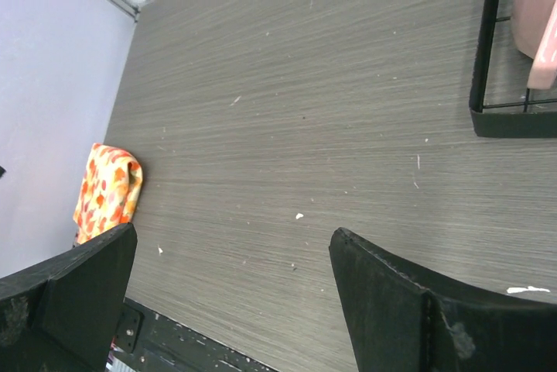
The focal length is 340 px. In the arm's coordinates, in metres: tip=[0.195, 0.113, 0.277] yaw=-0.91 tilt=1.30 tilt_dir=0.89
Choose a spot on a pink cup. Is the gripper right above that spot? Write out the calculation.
Pink cup: at (539, 15)
Spot straight below the gripper: (395, 275)
Gap right in the picture: about 0.152 m
Gap up in the picture: about 0.179 m
Picture right, in the arm's axes = (cos(yaw), sin(yaw)) = (cos(-0.91), sin(-0.91)) = (0.614, -0.790)
Picture up, in the arm's axes = (-sin(yaw), cos(yaw)) = (0.790, 0.614)
Move = gap right * picture right + gap up * picture up = 0.152 * (0.614, -0.790) + 0.179 * (0.790, 0.614) = (0.235, -0.010) m
Goal = tip + move = (0.195, 0.113) + (0.235, -0.010) = (0.430, 0.103) m
Distance to move = sqrt(0.235^2 + (-0.010)^2) = 0.235 m
Lined up (within 0.02 m)? 0.235 >= 0.02, so no
